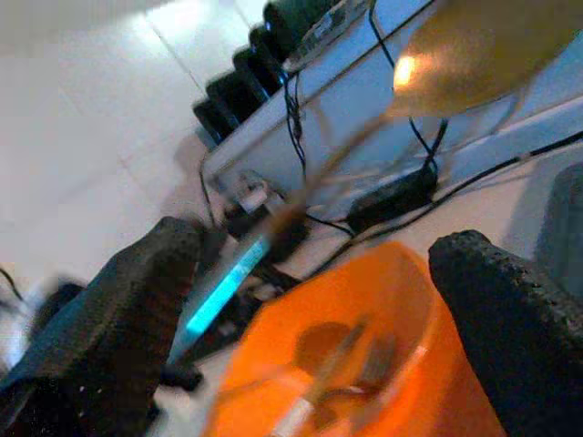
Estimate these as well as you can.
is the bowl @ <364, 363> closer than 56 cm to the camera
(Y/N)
Y
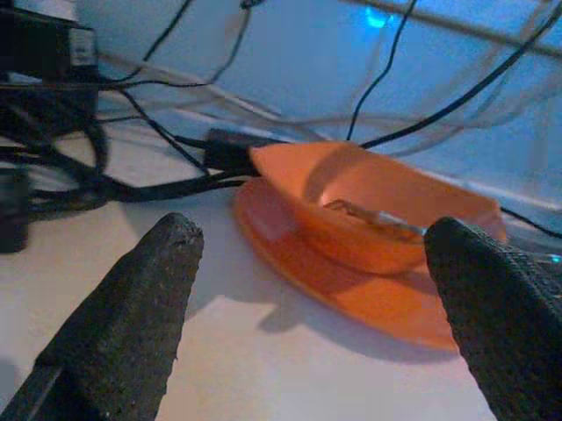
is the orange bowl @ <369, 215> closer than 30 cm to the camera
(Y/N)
Y
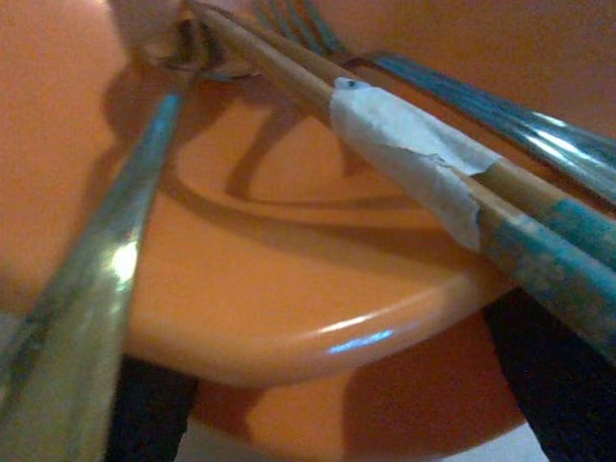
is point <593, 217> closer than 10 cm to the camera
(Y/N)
Y
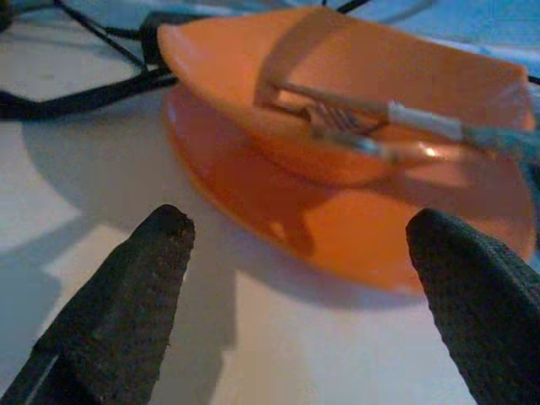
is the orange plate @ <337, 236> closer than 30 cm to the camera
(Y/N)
Y
